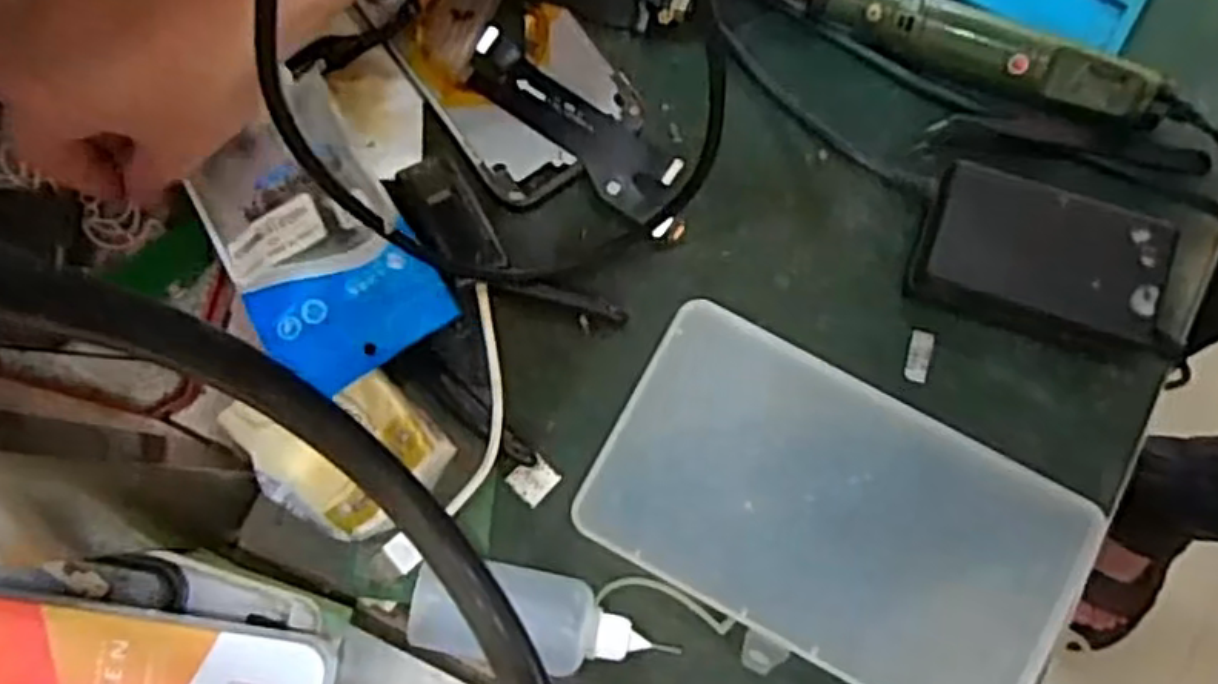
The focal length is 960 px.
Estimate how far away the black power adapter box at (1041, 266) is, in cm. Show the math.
Endpoints: (922, 225), (1164, 297)
True span ≈ 9.7 cm
Apparent span = √((1164 − 922)² + (297 − 225)²) = 252 px
Distance = focal length × true span / apparent span = 960 × 9.7 / 252 = 37.0 cm
